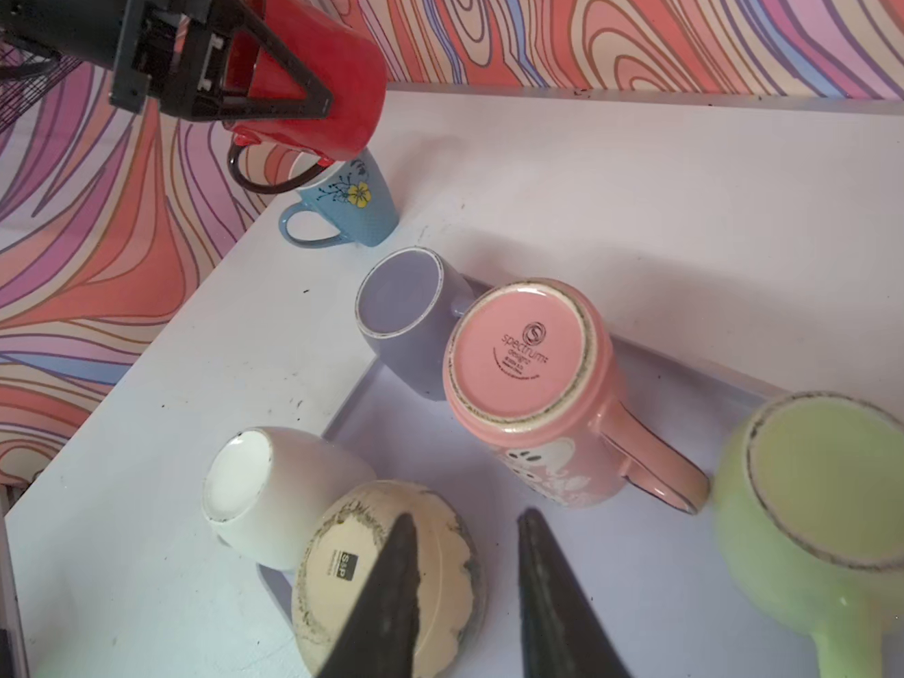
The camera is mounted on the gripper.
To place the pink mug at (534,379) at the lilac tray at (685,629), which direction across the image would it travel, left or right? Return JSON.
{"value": "right"}
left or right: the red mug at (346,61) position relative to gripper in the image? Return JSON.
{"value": "left"}
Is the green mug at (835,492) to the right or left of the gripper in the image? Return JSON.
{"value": "right"}
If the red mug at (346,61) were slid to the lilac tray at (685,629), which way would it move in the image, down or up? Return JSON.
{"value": "down"}
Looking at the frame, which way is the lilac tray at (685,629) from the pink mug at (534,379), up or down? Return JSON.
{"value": "down"}
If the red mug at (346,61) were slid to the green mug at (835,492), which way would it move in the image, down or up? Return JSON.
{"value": "down"}
